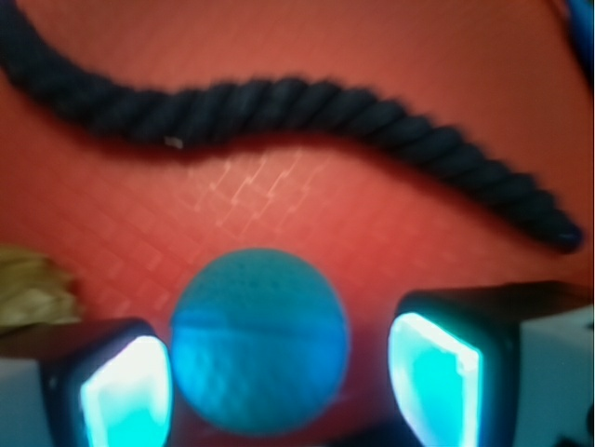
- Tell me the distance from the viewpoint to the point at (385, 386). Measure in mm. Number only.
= 93
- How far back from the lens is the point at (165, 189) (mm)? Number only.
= 91
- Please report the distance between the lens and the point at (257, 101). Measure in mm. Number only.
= 91
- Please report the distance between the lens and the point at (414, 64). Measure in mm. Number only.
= 106
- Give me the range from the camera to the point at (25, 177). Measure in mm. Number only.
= 86
